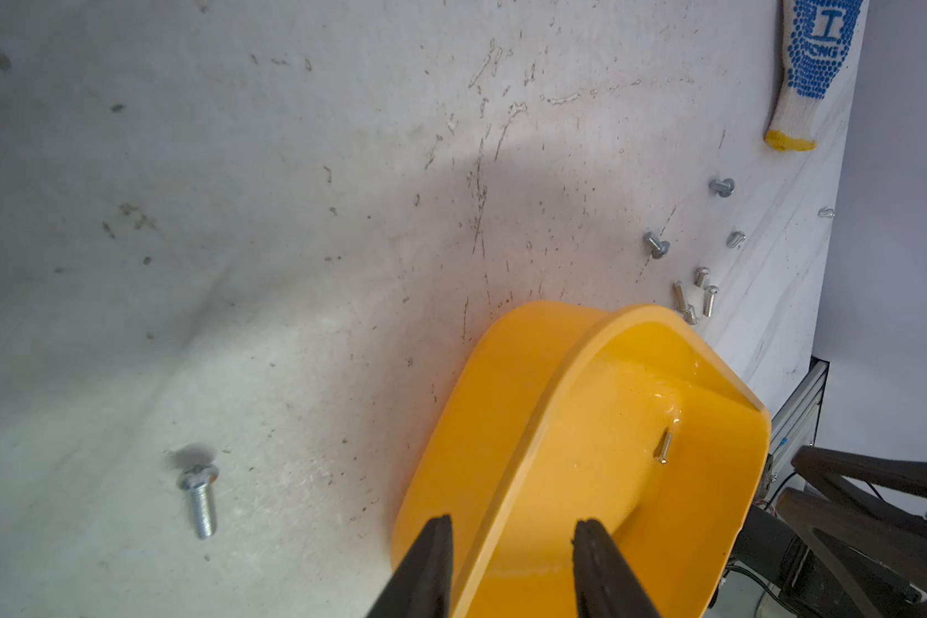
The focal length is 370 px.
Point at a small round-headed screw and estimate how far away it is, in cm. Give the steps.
Pixel: (200, 475)
Edges: (196, 534), (198, 464)
Size in pixels = sqrt((198 - 196)^2 + (534 - 464)^2) = 70 px
Real size ≈ 2.2 cm
Depth = focal length * real size / size in pixels = 370 * 2.2 / 70 = 11.6 cm
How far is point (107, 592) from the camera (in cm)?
11.0
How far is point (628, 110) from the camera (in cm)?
19.3
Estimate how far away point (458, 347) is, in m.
0.16
